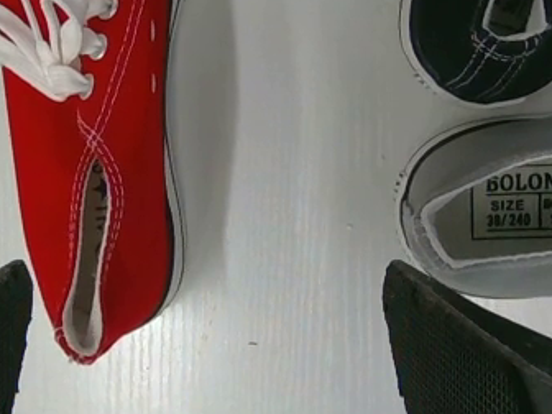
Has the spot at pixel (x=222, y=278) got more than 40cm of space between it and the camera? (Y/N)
N.
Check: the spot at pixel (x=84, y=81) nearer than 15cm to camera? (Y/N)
N.
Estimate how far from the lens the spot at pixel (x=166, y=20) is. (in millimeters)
Maybe 246mm.
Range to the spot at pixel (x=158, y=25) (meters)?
That's 0.235m.
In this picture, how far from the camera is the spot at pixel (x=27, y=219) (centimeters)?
Around 25.1cm.
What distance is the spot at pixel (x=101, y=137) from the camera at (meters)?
Its depth is about 0.219m.
